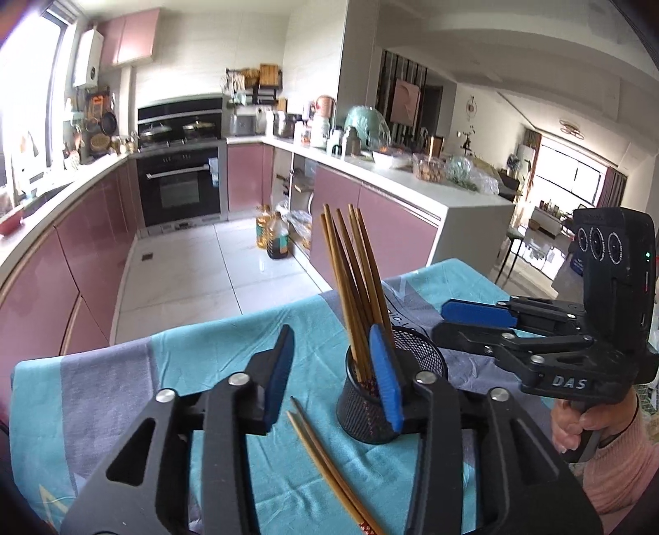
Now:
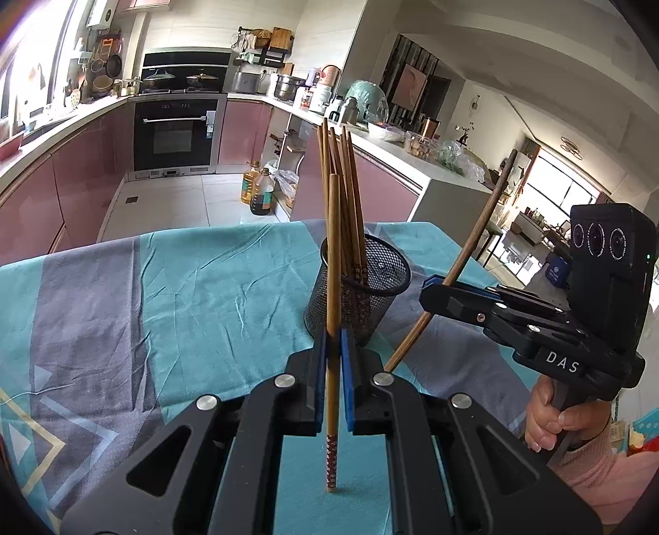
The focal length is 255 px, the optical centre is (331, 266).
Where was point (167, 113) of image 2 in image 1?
[169, 166]
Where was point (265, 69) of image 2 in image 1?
[259, 108]
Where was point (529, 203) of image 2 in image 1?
[542, 196]
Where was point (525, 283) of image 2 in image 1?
[552, 277]
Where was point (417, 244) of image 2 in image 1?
[446, 291]
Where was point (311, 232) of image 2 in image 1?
[333, 308]
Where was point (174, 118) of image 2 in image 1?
[178, 171]
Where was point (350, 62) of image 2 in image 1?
[342, 88]
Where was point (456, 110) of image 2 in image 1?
[454, 116]
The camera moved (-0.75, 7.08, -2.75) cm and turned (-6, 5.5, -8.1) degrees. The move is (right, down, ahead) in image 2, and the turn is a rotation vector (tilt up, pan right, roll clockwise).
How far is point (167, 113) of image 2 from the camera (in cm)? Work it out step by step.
In image 1: (169, 166)
Lens distortion: too large to triangulate
Depth ≈ 145.5 cm
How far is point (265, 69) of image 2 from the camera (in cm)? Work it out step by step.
In image 1: (259, 108)
Lens distortion: too large to triangulate
Depth ≈ 195.7 cm
